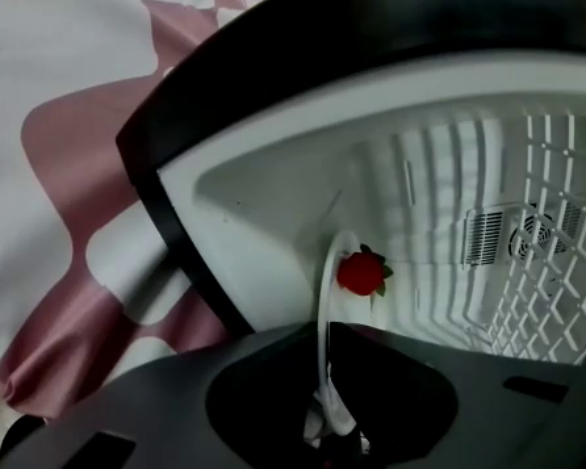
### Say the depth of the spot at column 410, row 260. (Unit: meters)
Roughly 0.259 meters.

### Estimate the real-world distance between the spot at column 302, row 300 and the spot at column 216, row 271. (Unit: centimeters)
It's about 6.3 centimeters.

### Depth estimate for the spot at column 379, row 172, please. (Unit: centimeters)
Estimated at 21.7 centimeters.

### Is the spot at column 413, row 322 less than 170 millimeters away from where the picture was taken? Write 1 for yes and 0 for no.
0

